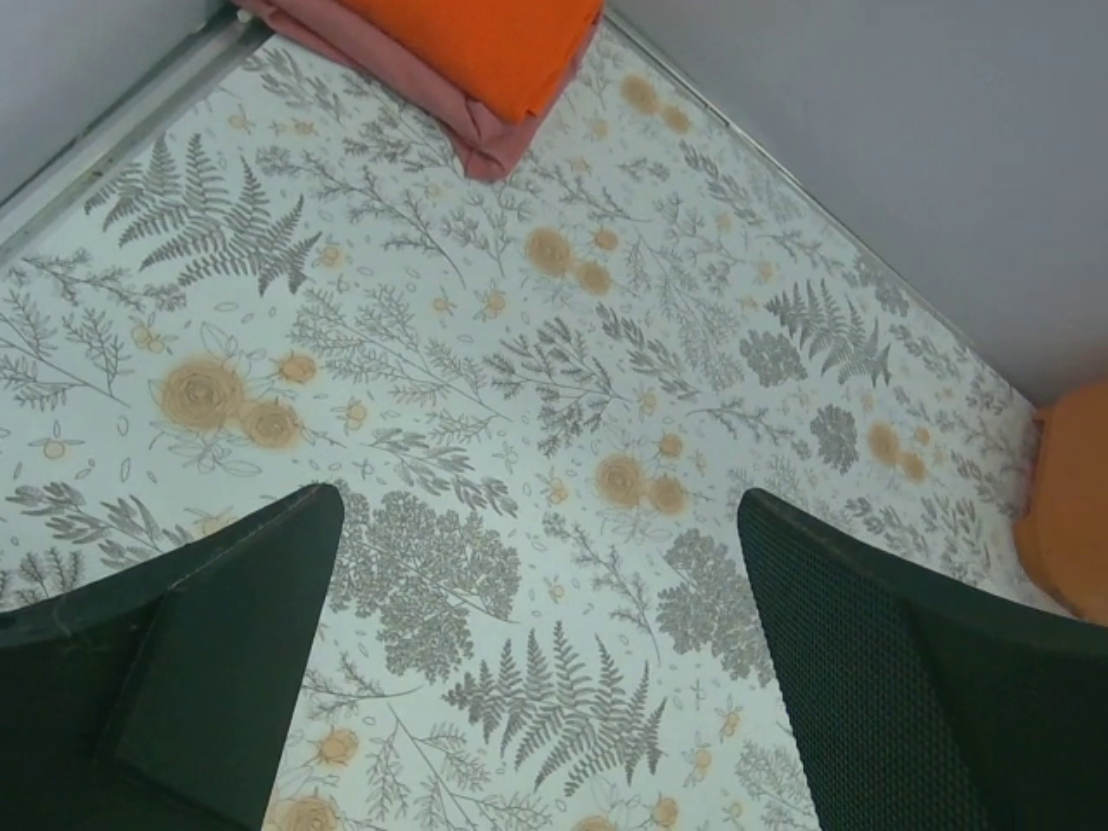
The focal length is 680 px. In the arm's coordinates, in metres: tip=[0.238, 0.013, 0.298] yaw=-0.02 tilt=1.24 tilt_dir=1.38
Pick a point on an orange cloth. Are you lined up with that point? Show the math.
Orange cloth: at (506, 51)
Spot straight below the gripper: (323, 589)
Offset right in the picture ≈ 0.076 m
Offset up in the picture ≈ 0.367 m
Picture right, in the arm's axes = (cos(yaw), sin(yaw)) = (cos(-0.02), sin(-0.02)) = (1.000, -0.020)
Picture up, in the arm's axes = (-sin(yaw), cos(yaw)) = (0.020, 1.000)
Move = offset right × picture right + offset up × picture up = 0.076 × (1.000, -0.020) + 0.367 × (0.020, 1.000) = (0.083, 0.365) m
Target = tip + move = (0.238, 0.013) + (0.083, 0.365) = (0.321, 0.378) m
Length of the move = √(0.083² + 0.365²) = 0.374 m
Lined up (within 0.02 m)? 0.374 ≥ 0.02, so no
